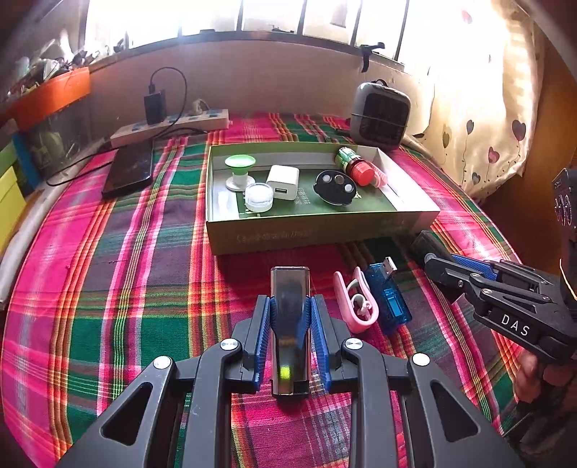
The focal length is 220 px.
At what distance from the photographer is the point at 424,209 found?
0.231 metres

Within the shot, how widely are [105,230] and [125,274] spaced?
0.251ft

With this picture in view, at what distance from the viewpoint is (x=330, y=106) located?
49.1 cm

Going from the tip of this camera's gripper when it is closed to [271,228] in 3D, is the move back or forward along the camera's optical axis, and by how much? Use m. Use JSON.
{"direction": "forward", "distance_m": 0.035}

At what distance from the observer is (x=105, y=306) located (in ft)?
0.420

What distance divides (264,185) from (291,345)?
0.157 meters

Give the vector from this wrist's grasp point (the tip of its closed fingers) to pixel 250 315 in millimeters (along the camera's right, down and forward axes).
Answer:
(-26, 14, 16)

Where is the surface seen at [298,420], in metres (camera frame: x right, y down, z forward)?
(0.006, 0.105, 0.102)

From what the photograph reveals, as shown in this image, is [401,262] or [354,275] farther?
[401,262]

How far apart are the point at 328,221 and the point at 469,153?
0.598 meters

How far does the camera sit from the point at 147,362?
0.110 meters

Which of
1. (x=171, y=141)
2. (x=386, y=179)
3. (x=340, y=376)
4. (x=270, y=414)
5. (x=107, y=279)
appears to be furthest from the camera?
(x=171, y=141)

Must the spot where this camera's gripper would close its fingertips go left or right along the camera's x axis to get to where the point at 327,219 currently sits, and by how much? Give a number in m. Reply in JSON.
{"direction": "right", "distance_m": 0.031}

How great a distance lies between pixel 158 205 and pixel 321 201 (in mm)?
179

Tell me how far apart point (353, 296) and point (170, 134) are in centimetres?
41.8

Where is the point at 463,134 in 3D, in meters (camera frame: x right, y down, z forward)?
(0.492, -0.309, 0.417)

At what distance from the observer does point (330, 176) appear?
0.237m

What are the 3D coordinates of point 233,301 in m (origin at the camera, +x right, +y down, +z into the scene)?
(-0.039, 0.041, 0.152)

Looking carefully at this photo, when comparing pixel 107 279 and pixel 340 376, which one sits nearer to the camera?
pixel 340 376

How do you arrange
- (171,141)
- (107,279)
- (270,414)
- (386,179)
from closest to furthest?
(270,414)
(107,279)
(386,179)
(171,141)

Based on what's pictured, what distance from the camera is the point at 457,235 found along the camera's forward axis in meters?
0.241

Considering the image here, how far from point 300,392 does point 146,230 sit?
0.194m

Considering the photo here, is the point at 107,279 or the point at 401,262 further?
the point at 401,262

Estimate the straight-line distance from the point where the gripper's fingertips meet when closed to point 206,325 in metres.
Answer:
0.059

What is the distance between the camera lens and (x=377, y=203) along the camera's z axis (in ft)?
0.833

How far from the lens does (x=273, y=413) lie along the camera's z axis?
4.07 inches

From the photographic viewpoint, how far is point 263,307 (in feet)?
0.343
